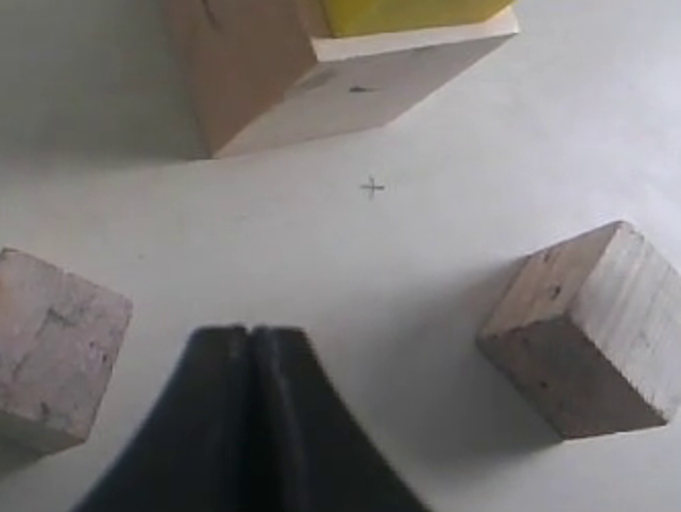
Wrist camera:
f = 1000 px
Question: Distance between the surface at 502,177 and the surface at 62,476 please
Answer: 20.6cm

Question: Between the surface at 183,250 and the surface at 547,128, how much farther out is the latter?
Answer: 9.7cm

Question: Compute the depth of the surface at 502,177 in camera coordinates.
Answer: 40.6cm

